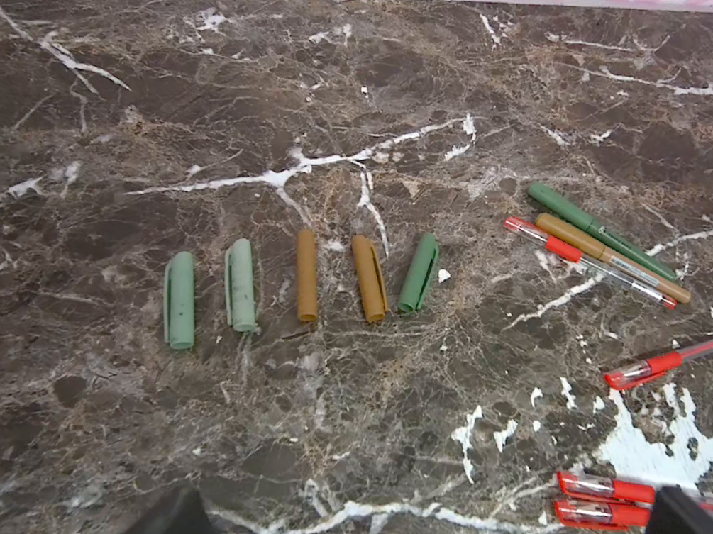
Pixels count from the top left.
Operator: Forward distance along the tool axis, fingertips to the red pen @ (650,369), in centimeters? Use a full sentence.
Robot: Along the gripper's pointing direction, the red pen @ (650,369) lies ahead of the fingertips by 20.7cm.
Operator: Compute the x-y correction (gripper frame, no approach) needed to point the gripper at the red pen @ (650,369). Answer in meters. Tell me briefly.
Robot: You'd move 0.165m to the right and 0.148m down.
